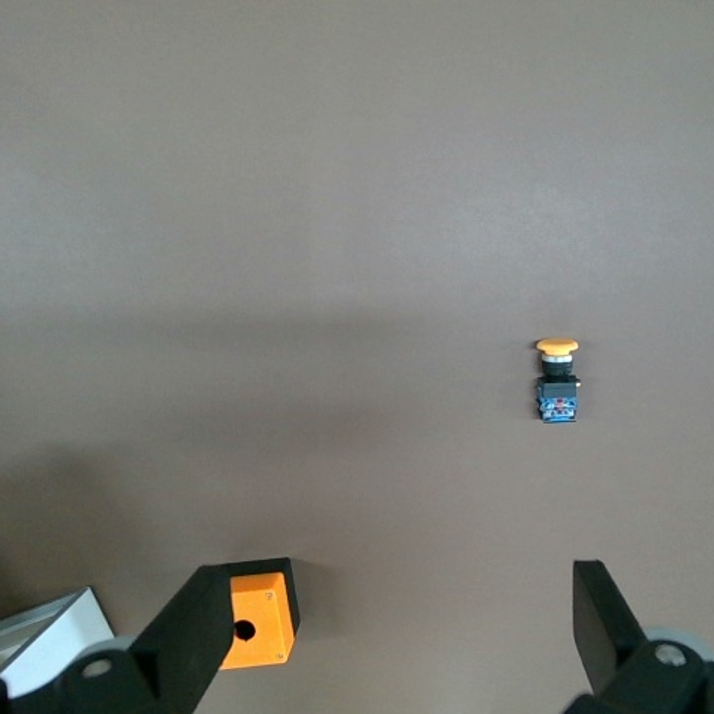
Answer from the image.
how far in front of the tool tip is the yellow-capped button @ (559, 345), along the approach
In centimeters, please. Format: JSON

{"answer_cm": 38.1}

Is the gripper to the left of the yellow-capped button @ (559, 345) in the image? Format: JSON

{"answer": true}

